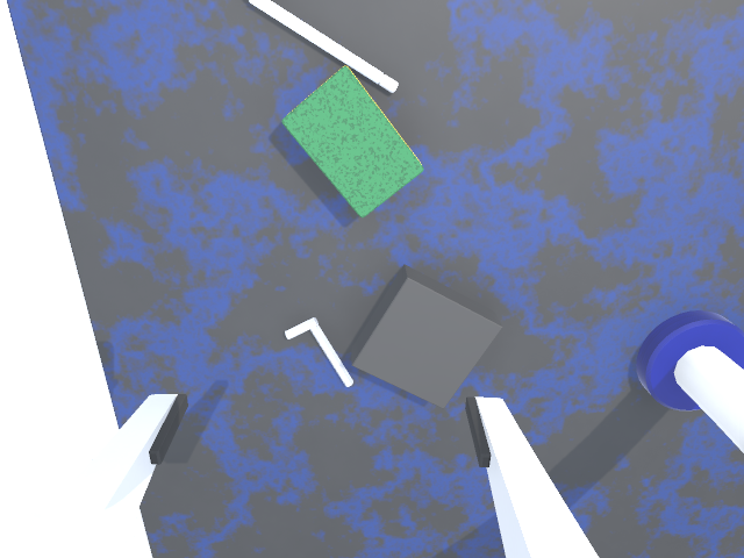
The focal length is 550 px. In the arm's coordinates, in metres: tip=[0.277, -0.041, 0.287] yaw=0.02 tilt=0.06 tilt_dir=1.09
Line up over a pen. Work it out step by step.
Pen: at (326, 43)
Going straight down, the gripper lands at: (342, 183)
Error right in the picture ≈ -0.010 m
Error up in the picture ≈ 0.090 m
Picture right, in the arm's axes = (cos(yaw), sin(yaw)) = (cos(0.02), sin(0.02)) = (1.000, 0.020)
Picture up, in the arm's axes = (-sin(yaw), cos(yaw)) = (-0.020, 1.000)
Move = error right * picture right + error up * picture up = -0.010 * (1.000, 0.020) + 0.090 * (-0.020, 1.000) = (-0.012, 0.090) m
New position = tip + move = (0.277, -0.041) + (-0.012, 0.090) = (0.265, 0.049) m
Length of the move = sqrt((-0.012)^2 + 0.090^2) = 0.091 m
Lined up before the move (within 0.02 m)? 0.091 >= 0.02, so no
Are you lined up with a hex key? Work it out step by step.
Hex key: at (323, 344)
Going straight down, the gripper lands at: (342, 183)
Error right in the picture ≈ -0.017 m
Error up in the picture ≈ -0.141 m
Picture right, in the arm's axes = (cos(yaw), sin(yaw)) = (cos(0.02), sin(0.02)) = (1.000, 0.020)
Picture up, in the arm's axes = (-sin(yaw), cos(yaw)) = (-0.020, 1.000)
Move = error right * picture right + error up * picture up = -0.017 * (1.000, 0.020) + (-0.141) * (-0.020, 1.000) = (-0.014, -0.141) m
New position = tip + move = (0.277, -0.041) + (-0.014, -0.141) = (0.263, -0.182) m
Length of the move = sqrt((-0.014)^2 + (-0.141)^2) = 0.142 m
Lined up (within 0.02 m)? 0.142 >= 0.02, so no
